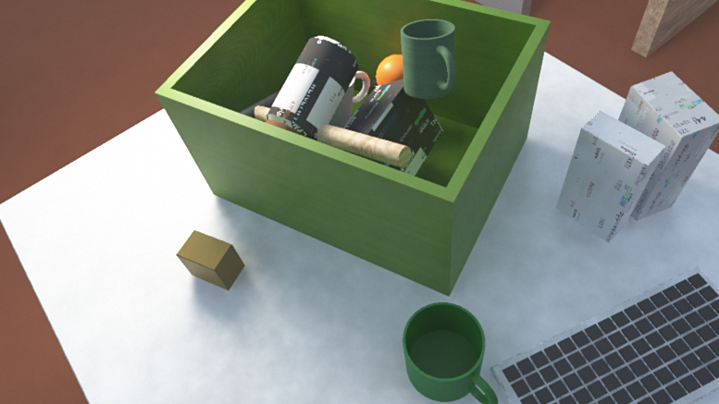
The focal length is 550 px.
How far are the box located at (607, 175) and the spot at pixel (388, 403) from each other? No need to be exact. 380 mm
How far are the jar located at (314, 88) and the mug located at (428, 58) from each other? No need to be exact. 144 mm
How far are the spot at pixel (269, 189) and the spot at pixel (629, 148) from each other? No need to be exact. 446 mm
